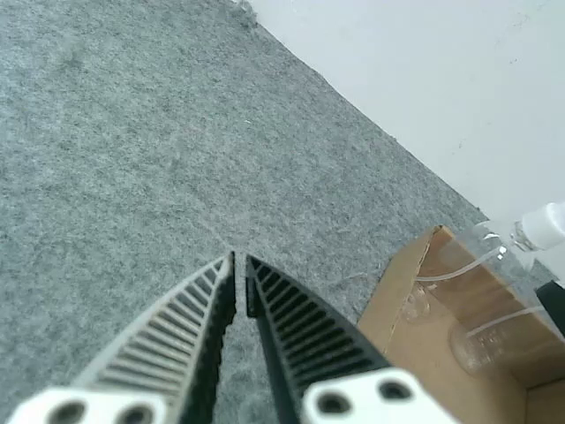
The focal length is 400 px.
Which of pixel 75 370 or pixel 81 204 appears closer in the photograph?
pixel 75 370

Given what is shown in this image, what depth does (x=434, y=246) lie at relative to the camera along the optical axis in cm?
30.2

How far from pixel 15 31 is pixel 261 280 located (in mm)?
268

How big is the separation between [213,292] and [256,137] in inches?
9.26

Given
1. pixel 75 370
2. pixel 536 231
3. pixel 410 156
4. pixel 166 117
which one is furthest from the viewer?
pixel 410 156

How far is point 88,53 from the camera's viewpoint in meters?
0.289

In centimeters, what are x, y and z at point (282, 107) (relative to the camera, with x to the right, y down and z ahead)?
(0.1, -10.0, 37.2)

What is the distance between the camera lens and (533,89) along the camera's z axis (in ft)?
1.204

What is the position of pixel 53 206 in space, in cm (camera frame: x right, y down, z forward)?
(-12.3, -0.4, 21.6)

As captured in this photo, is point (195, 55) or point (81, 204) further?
point (195, 55)

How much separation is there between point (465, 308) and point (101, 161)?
0.941 feet

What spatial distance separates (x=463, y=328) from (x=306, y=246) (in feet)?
0.490

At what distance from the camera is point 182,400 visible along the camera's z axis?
0.076 metres

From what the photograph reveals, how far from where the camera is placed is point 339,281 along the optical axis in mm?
289

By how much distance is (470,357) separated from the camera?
12.23 inches

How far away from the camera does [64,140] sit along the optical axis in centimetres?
24.0

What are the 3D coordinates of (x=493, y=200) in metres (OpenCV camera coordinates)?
(0.236, -0.016, 0.445)

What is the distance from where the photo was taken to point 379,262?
0.321m

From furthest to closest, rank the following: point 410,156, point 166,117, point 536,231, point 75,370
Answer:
point 410,156 → point 166,117 → point 536,231 → point 75,370

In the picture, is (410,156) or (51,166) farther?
(410,156)

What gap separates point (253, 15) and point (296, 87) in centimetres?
9.8

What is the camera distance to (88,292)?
20.1cm

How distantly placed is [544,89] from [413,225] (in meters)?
0.170
